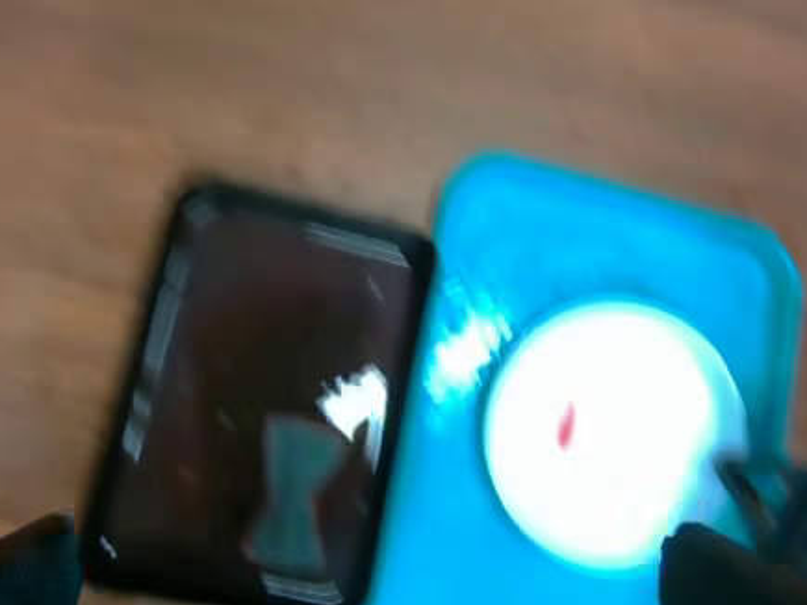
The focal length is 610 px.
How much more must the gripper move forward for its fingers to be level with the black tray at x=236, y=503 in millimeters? around 248 mm
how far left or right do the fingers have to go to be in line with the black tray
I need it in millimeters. left: 94 mm
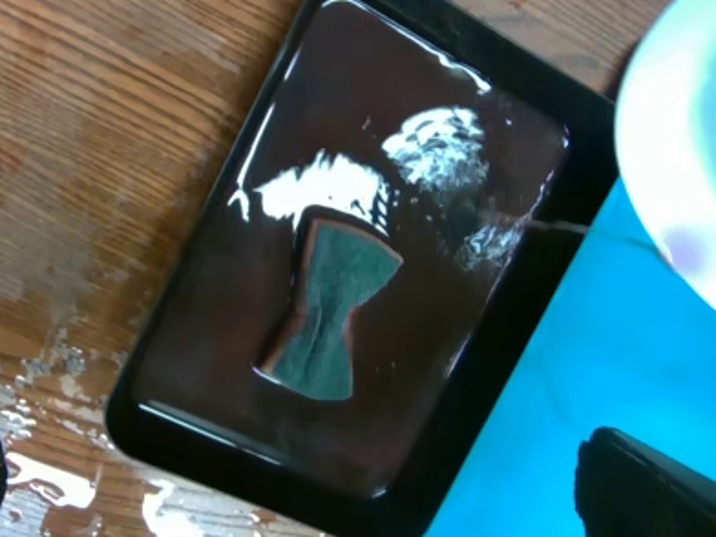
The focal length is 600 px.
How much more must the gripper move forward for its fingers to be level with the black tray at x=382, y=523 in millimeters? around 164 mm
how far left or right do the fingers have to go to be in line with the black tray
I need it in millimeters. right: 52 mm
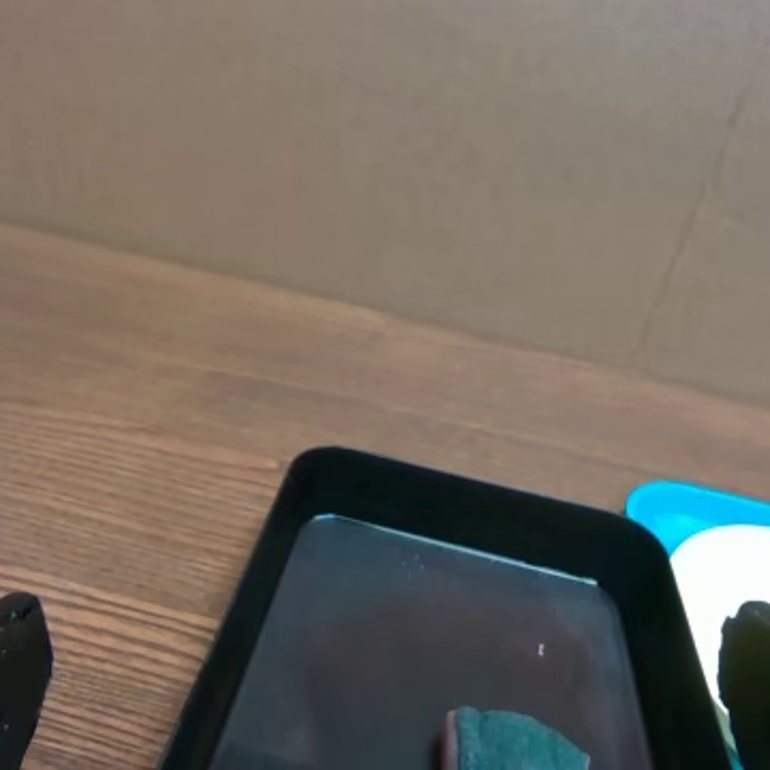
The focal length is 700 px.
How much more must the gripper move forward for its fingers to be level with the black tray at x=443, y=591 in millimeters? around 191 mm
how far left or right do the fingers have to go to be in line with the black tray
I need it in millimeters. right: 28 mm
